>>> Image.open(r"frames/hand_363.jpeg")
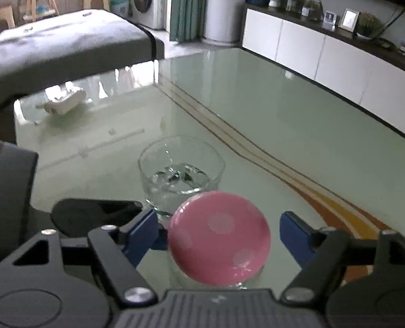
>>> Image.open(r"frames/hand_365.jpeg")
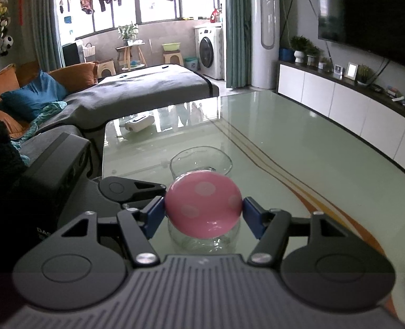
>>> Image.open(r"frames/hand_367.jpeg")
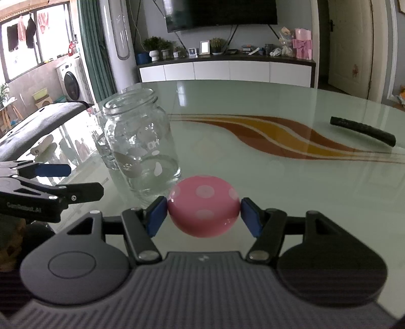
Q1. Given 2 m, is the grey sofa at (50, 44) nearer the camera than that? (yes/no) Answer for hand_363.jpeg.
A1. yes

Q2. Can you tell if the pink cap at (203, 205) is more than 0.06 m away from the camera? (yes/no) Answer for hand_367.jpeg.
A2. yes

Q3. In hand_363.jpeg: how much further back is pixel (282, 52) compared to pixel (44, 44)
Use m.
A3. 0.941 m, approximately.

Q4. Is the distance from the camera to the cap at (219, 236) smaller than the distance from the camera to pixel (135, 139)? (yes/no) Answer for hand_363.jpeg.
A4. yes

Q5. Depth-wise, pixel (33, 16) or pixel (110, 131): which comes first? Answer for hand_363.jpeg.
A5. That's pixel (110, 131).

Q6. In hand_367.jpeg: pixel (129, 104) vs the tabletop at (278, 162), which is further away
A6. the tabletop at (278, 162)

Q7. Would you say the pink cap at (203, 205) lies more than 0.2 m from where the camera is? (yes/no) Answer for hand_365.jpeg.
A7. no

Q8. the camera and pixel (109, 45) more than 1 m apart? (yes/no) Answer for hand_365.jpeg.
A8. yes

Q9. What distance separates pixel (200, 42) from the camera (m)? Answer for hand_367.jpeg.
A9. Roughly 1.818 m.

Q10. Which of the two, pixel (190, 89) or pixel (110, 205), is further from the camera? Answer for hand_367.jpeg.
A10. Pixel (190, 89) is farther.

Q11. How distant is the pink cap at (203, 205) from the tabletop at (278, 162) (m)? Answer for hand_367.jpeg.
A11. It comes to 0.185 m.

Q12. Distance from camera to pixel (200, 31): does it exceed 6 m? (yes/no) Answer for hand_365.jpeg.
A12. no

